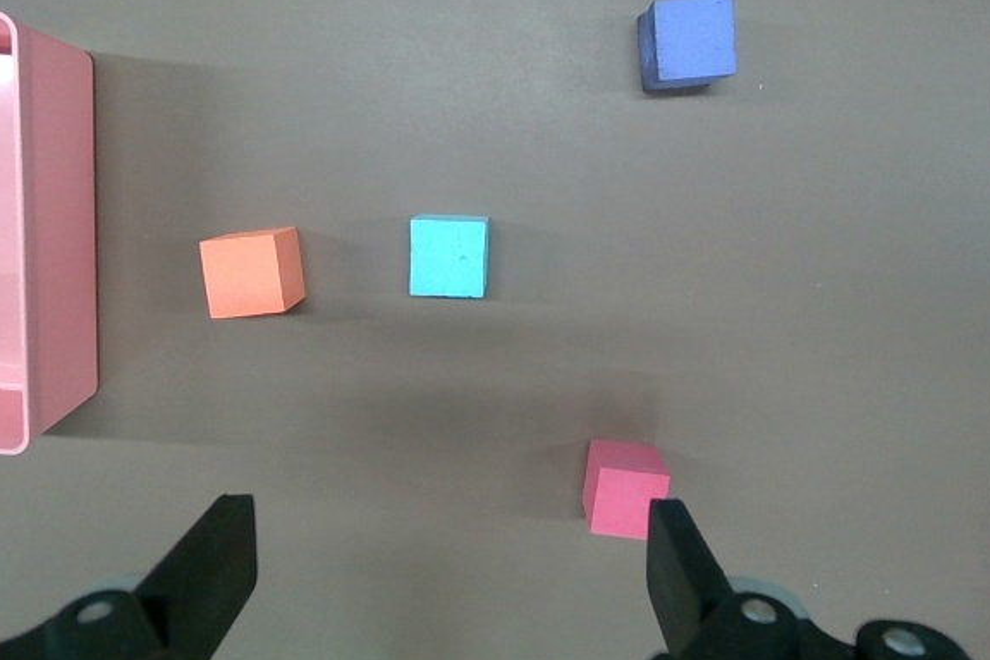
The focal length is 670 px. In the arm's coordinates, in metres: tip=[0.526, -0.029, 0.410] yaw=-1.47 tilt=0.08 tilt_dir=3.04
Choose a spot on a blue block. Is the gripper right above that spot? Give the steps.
Blue block: at (688, 35)
Spot straight below the gripper: (493, 252)
Error right in the picture: about 0.150 m
Error up in the picture: about 0.170 m
Picture right, in the arm's axes = (cos(yaw), sin(yaw)) = (cos(-1.47), sin(-1.47)) = (0.101, -0.995)
Picture up, in the arm's axes = (-sin(yaw), cos(yaw)) = (0.995, 0.101)
Move = error right * picture right + error up * picture up = 0.150 * (0.101, -0.995) + 0.170 * (0.995, 0.101) = (0.184, -0.132) m
Target = tip + move = (0.526, -0.029) + (0.184, -0.132) = (0.710, -0.161) m
Length of the move = sqrt(0.184^2 + (-0.132)^2) = 0.226 m
Lined up (within 0.02 m)? 0.226 >= 0.02, so no
